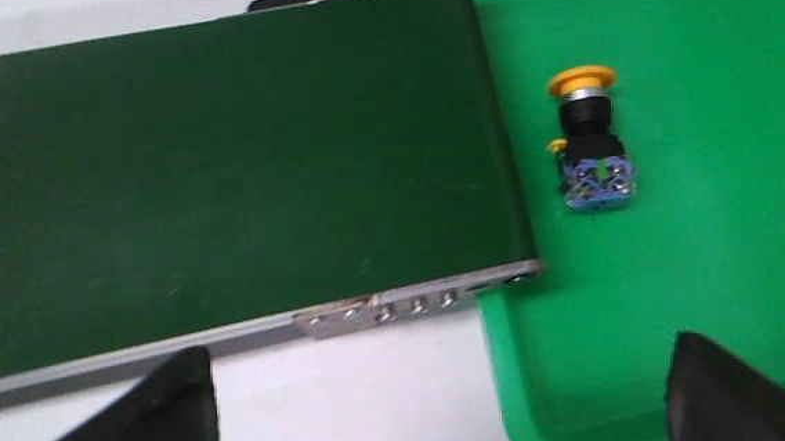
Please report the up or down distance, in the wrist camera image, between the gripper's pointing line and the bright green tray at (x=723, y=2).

The bright green tray at (x=723, y=2) is 40 mm up.

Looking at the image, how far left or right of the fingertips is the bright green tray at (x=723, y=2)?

That's 173 mm right.

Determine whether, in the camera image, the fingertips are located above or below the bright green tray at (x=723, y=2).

The fingertips appear below the bright green tray at (x=723, y=2) in the camera image.

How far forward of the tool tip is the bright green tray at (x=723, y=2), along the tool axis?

Around 350 mm forward.

